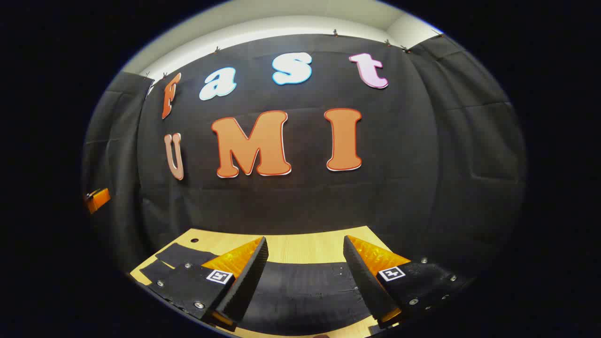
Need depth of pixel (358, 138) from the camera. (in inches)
It's roughly 22.8in from the lens.
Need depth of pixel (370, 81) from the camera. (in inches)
It's roughly 19.5in from the lens.
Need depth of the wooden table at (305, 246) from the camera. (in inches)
It's roughly 23.3in from the lens.
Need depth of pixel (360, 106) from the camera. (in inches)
It's roughly 21.2in from the lens.
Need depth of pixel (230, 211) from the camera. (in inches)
It's roughly 25.3in from the lens.
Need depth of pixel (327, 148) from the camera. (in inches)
It's roughly 23.0in from the lens.
